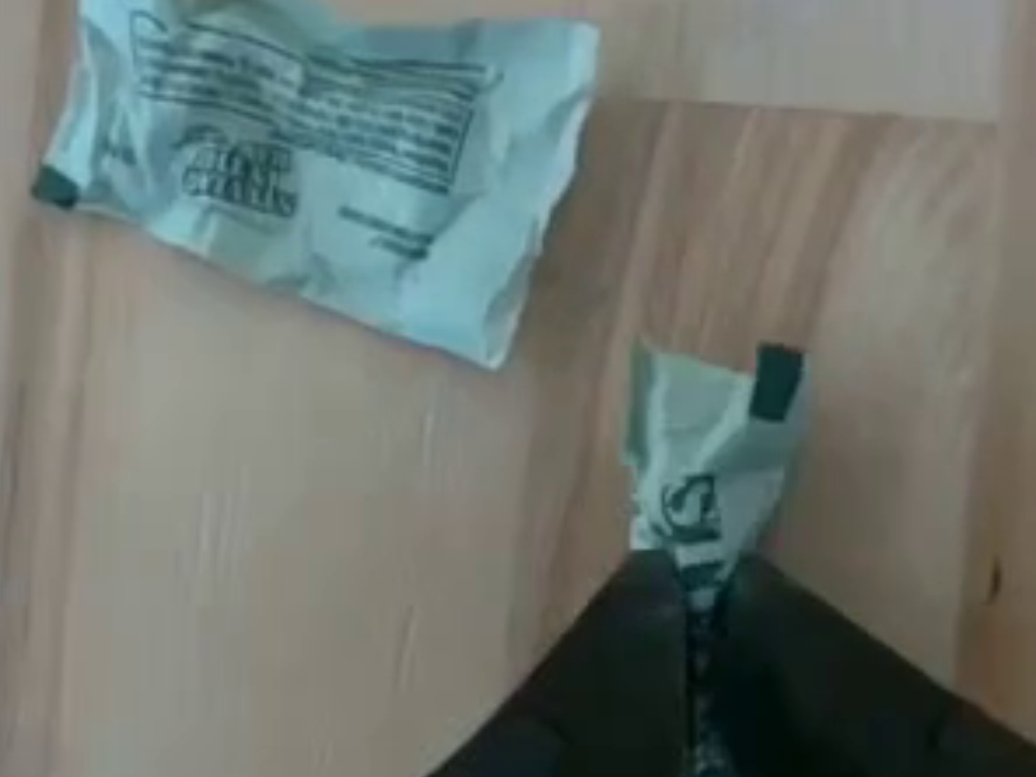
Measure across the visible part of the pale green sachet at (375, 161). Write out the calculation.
True span: about 5.2 cm
Edges: (68, 98), (558, 199)
Span in the image = sqrt((558 - 68)^2 + (199 - 98)^2) = 500 px
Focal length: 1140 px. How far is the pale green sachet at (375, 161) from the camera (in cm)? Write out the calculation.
Distance from the camera = focal length * true span / span in the image = 1140 * 5.2 / 500 = 11.9 cm
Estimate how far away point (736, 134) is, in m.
0.113
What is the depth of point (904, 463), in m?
0.110
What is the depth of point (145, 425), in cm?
11.8
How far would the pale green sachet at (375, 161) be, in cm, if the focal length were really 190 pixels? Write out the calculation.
Distance from the camera = focal length * true span / span in the image = 190 * 5.2 / 500 = 2.0 cm
